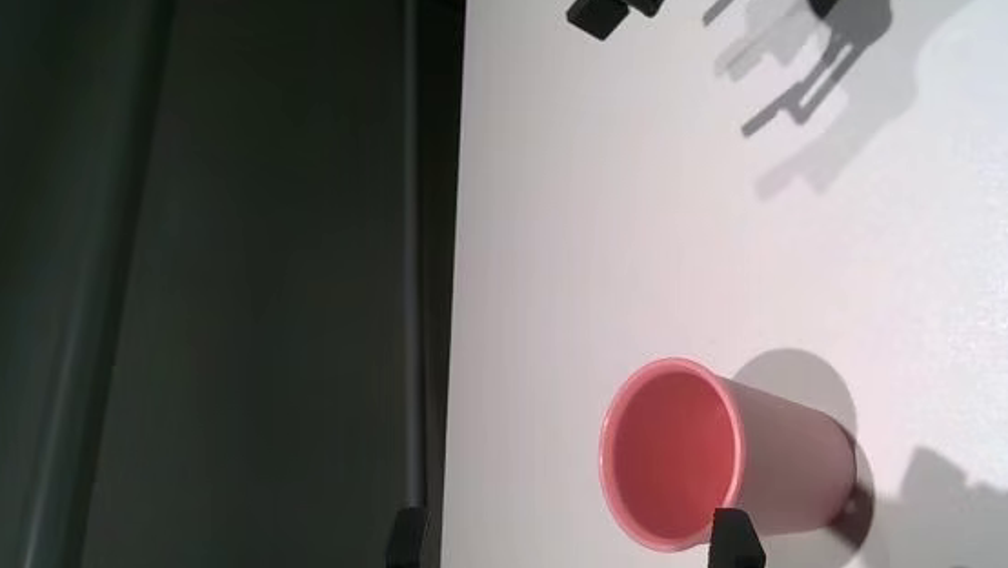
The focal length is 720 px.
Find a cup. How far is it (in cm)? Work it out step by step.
Position in the image: (695, 441)
Edge pixels: (602, 427), (834, 519)
Apparent size = sqrt((834 - 602)^2 + (519 - 427)^2) = 250 px
Real size: about 9.7 cm
Distance = focal length * real size / apparent size = 720 * 9.7 / 250 = 27.9 cm
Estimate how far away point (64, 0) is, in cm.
98.3
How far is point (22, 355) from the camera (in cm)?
80.7
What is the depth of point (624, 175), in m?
0.43
